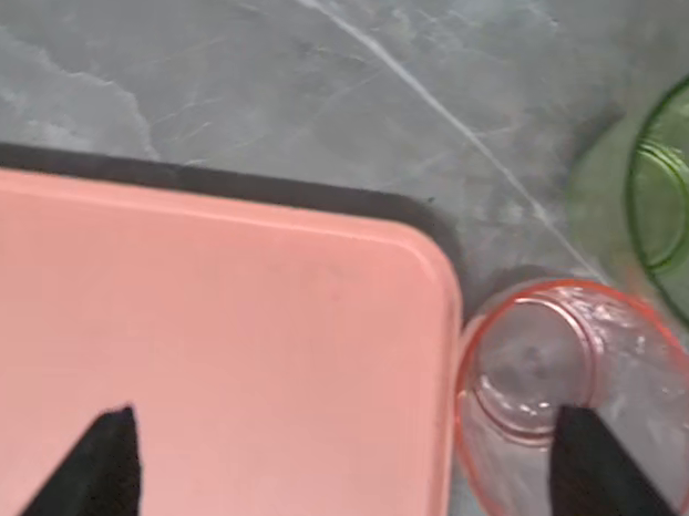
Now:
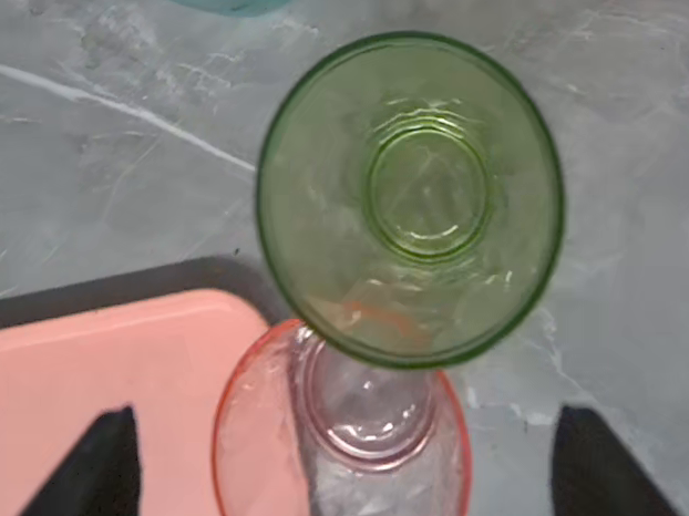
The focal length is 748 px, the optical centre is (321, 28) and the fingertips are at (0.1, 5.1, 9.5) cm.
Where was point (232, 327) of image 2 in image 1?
[411, 266]
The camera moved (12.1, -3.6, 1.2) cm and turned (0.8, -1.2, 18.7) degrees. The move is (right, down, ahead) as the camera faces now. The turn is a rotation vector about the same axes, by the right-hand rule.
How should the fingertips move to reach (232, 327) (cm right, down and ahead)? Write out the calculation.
Match in image 1: (411, 266)
Lens distortion: small
Corrected for the turn = (411, 266) rotated by (-0.8, 1.2, -18.7) degrees = (501, 234)
Parallax in x = 501 − 232 = 269 px
Pixels from centre = 501 − 321 = 180 px
Depth = (focal length × move right − pixels from centre × move ahead) ÷ parallax = (748 × 12.1 − 180 × 1.2) ÷ 269 = (9050.8 − 216) ÷ 269 = 8834.8 ÷ 269 = 32.8 cm
Right of the camera ≈ -4.0 cm
Down from the camera ≈ 12.3 cm
From the fingertips = (right, down, depth) − fingertips = (-4.0, 12.3, 32.8) − (0.1, 5.1, 9.5) = (-4.1, 7.2, 23.3) cm
Would closing now pinch that exact spot? no
